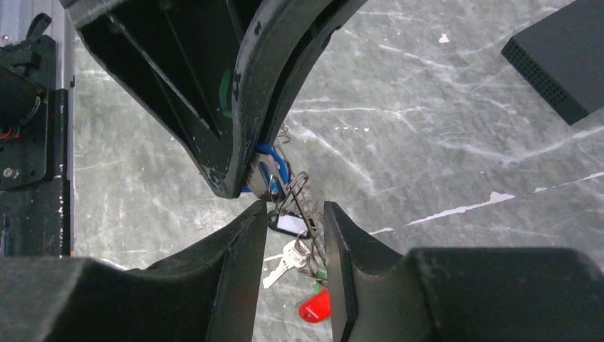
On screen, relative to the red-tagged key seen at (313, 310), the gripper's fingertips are higher.
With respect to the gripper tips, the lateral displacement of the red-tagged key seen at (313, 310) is 1.1 centimeters to the right.
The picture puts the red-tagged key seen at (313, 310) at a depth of 25.8 centimeters.
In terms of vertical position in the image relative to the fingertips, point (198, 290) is further down.
